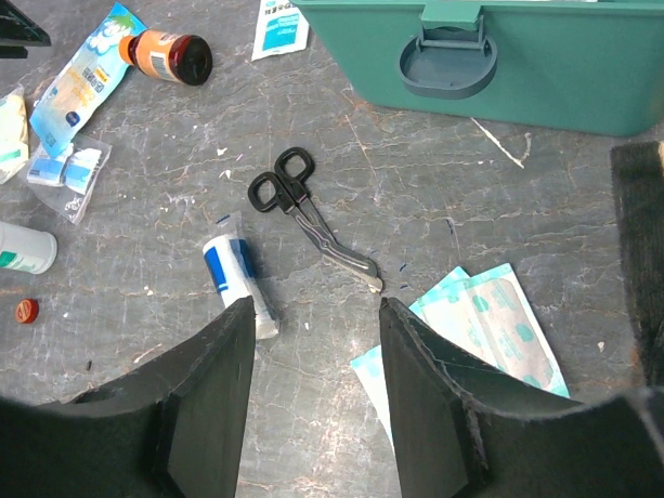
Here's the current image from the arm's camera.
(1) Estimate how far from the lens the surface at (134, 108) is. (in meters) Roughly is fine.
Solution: I'd estimate 0.49 meters.
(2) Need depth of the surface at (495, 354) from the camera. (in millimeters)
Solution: Roughly 289 millimeters.
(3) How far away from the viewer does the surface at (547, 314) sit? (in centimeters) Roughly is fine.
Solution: Its depth is about 29 centimeters.
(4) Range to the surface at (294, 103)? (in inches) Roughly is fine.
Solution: It's roughly 16 inches from the lens.
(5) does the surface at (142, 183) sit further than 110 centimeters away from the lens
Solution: No.
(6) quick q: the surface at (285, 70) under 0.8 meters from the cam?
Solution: Yes.
